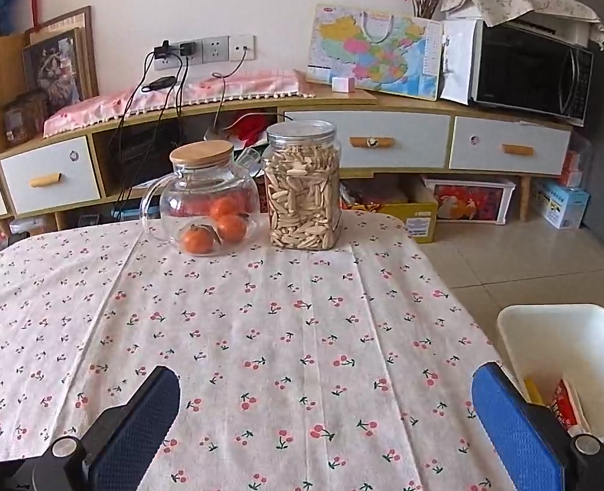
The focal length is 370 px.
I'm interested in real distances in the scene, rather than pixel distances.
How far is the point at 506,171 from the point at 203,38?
42.51 inches

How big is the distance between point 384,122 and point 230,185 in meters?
0.64

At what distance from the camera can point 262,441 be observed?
248 mm

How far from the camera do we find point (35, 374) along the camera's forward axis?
290 millimetres

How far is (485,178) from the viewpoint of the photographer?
1101mm

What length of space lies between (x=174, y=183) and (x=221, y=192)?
63mm

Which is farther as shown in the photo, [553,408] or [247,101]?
[247,101]

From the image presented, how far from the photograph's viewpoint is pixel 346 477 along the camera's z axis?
0.22m

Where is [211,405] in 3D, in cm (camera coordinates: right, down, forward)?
(-7.8, 13.2, 27.7)

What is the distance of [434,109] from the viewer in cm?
93.9

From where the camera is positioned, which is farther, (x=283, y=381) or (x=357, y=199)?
(x=357, y=199)

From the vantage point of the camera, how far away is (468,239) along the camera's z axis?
1076 mm

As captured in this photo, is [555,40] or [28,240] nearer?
[28,240]

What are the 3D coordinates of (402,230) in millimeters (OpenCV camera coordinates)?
(145, -23, 518)

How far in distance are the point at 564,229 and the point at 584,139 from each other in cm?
36.2

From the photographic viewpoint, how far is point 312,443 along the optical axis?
0.805 feet

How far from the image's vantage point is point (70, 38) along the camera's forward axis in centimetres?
92.3

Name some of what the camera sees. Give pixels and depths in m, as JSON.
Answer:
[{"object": "cherry-print tablecloth", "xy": [275, 351], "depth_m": 0.329}]
